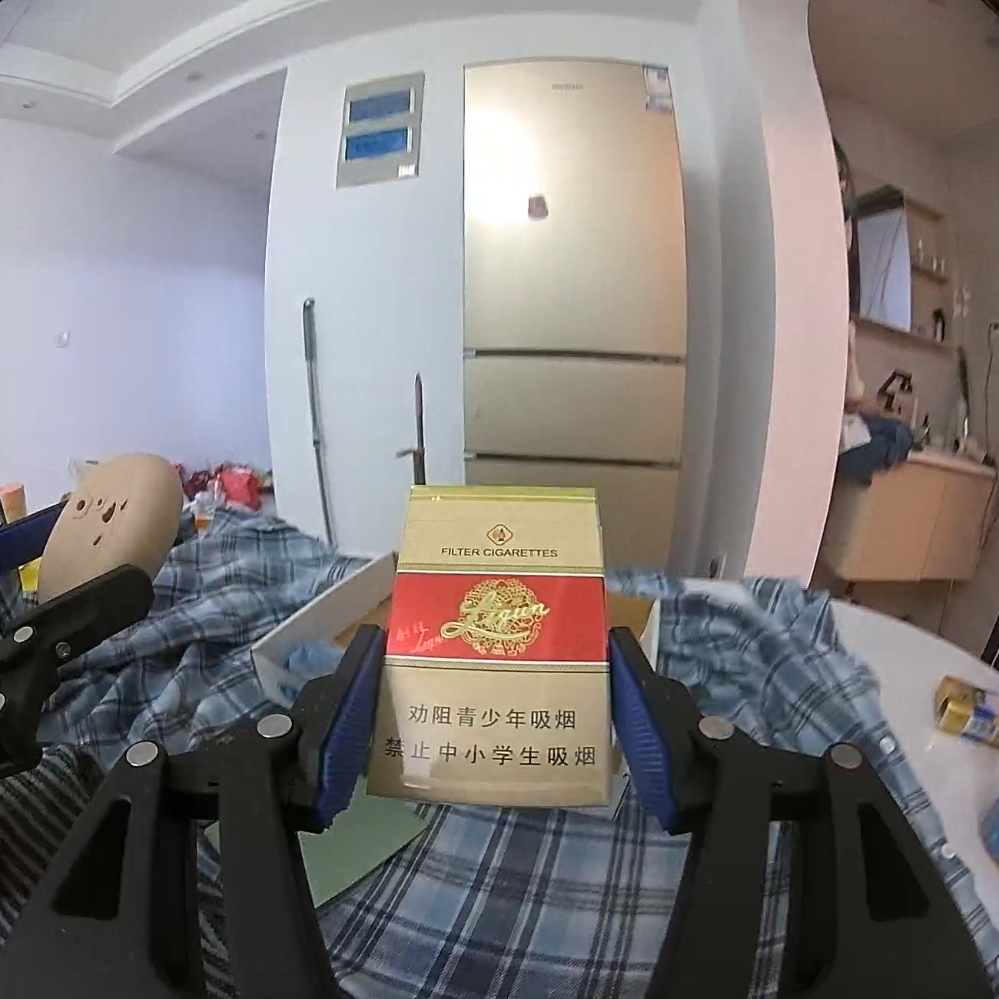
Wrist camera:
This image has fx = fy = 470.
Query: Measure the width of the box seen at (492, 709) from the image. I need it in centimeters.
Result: 5.3 cm.
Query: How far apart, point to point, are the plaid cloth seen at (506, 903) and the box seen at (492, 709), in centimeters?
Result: 14.0 cm.
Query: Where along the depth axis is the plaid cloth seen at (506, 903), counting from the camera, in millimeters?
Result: 156 mm.
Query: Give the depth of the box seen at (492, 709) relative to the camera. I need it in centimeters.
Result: 10.1 cm.
